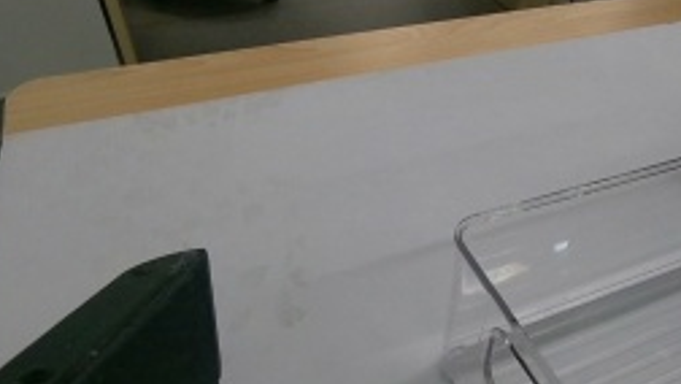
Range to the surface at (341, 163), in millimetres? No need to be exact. about 343 millimeters
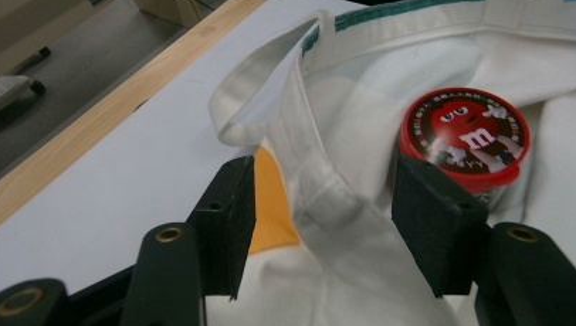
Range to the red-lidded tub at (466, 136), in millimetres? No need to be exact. about 162 millimeters
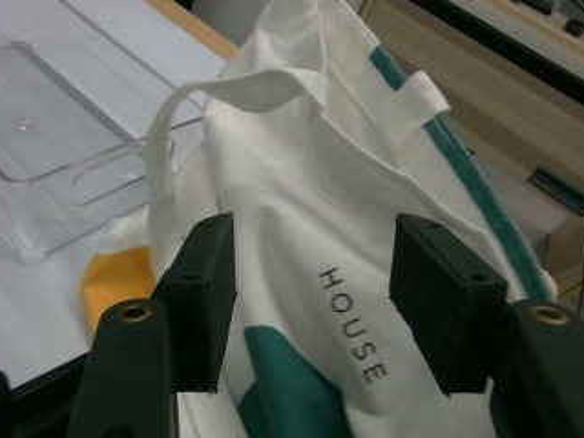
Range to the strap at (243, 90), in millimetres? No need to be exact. about 180 millimeters
